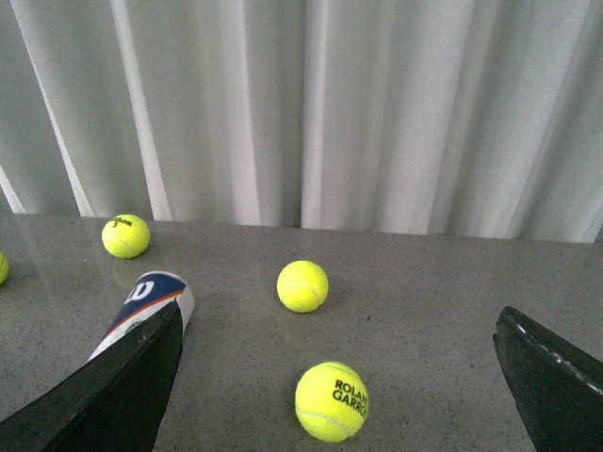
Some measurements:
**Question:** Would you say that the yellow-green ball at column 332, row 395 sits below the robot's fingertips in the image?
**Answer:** yes

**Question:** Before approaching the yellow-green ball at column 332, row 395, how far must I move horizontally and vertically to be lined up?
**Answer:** right by 0.018 m, then down by 0.218 m

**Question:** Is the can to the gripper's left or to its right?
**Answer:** left

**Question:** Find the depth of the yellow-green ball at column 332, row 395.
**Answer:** 0.325 m

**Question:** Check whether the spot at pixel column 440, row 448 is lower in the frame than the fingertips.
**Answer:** yes

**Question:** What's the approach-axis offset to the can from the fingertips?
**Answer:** 0.255 m

